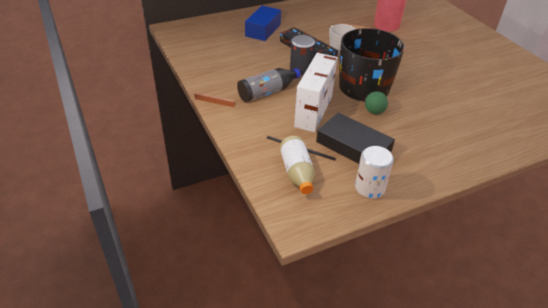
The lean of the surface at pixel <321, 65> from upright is 90 degrees.
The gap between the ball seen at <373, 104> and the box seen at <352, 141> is 3 inches.
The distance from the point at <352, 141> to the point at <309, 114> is 6 inches.
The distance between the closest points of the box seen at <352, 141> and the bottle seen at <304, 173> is 2 inches.
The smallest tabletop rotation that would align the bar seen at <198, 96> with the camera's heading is 75 degrees.
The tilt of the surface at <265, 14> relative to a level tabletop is 0 degrees.
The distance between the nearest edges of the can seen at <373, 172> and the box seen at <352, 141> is 1 inch.
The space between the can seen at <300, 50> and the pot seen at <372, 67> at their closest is 3 inches.
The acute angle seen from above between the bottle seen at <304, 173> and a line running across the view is 79 degrees.
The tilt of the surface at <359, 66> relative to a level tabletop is 87 degrees.
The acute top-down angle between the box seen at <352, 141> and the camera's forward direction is 53 degrees.
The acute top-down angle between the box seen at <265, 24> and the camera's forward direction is 22 degrees.
